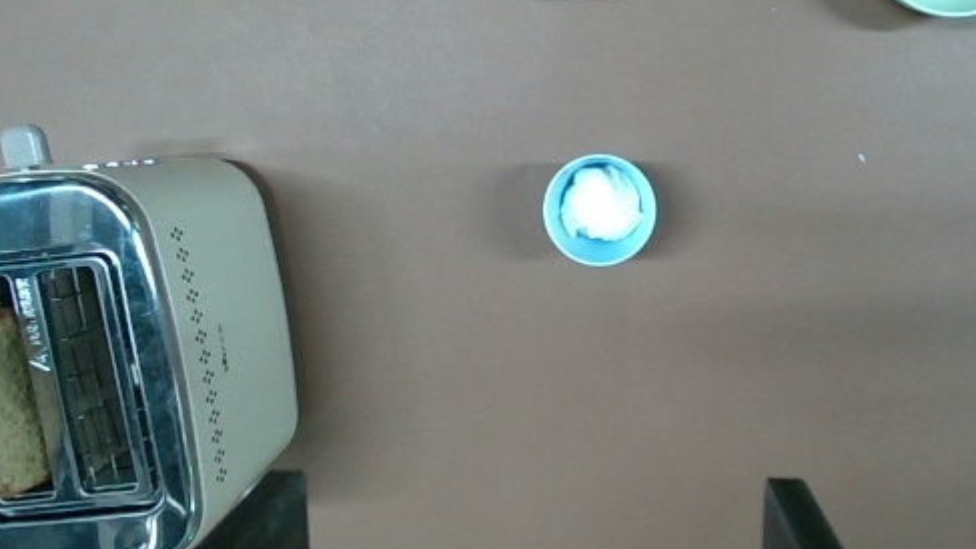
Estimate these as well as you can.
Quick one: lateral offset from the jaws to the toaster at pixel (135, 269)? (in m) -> left: 0.253 meters
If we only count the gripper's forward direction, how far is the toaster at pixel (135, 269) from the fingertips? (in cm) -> about 28.8 centimeters
